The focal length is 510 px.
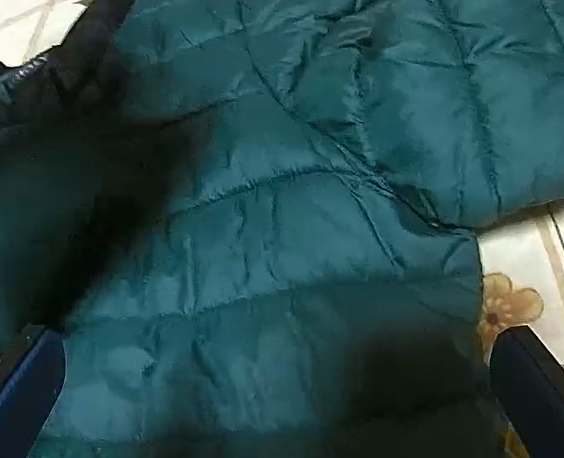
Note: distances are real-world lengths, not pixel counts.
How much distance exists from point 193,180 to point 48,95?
13.2 cm

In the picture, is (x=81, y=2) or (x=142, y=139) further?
(x=81, y=2)

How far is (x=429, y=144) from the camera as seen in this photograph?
18.0cm

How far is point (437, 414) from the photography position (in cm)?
15.9

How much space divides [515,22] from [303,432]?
17.7 centimetres

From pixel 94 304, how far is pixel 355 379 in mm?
117

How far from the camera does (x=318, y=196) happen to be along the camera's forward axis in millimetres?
203

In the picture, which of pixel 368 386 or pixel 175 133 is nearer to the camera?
pixel 368 386

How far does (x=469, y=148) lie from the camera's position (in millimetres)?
175

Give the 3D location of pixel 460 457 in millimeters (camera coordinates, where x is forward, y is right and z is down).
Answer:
(149, 59, 77)

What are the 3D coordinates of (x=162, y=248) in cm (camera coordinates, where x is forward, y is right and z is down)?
(21.9, -5.3, 0.9)

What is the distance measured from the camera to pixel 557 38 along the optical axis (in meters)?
0.17

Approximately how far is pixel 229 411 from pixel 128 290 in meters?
0.07

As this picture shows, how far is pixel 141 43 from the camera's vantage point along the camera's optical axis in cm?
29.0

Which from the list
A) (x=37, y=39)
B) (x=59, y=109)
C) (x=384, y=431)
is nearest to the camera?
(x=384, y=431)

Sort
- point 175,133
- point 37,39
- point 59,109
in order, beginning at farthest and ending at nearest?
point 37,39 > point 59,109 > point 175,133

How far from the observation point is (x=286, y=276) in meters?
0.20

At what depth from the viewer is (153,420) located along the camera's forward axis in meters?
0.18

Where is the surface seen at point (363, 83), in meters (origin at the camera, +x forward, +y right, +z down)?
(0.199, 0.033, -0.059)

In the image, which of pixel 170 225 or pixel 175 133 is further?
pixel 175 133

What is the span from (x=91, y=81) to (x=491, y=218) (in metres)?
0.24

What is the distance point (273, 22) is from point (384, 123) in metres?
0.11

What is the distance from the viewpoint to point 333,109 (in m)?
0.21
